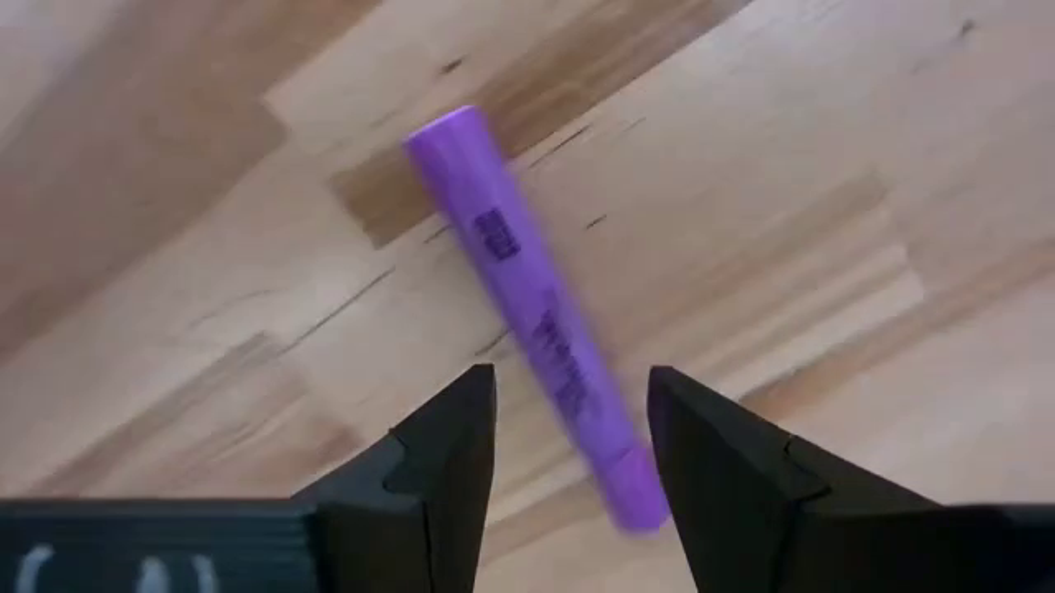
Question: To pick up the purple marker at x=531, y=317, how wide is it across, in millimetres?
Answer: about 17 millimeters

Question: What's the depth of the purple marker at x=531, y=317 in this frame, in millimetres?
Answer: about 125 millimeters

